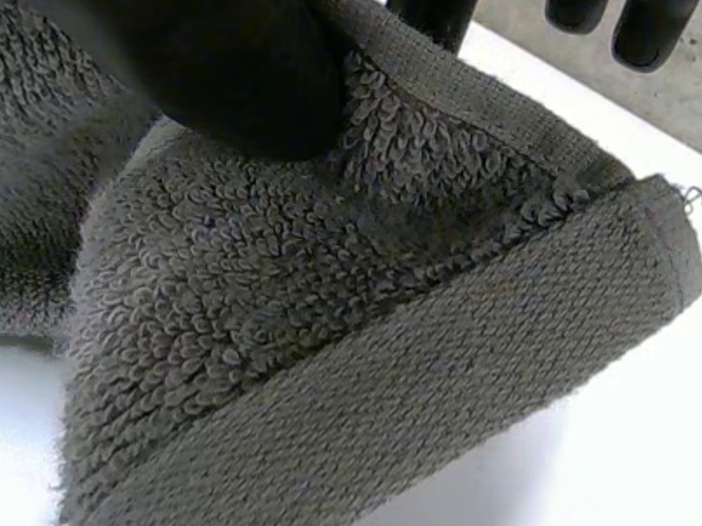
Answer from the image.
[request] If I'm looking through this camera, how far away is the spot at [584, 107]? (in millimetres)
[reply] Around 580 millimetres
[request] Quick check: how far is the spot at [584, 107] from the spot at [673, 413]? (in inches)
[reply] Around 12.2 inches
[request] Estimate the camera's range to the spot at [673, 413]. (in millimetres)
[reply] Around 359 millimetres
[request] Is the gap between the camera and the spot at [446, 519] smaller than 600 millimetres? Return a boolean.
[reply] True
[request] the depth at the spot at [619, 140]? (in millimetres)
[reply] Around 557 millimetres
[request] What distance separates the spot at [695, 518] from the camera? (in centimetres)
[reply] Around 32.1 centimetres
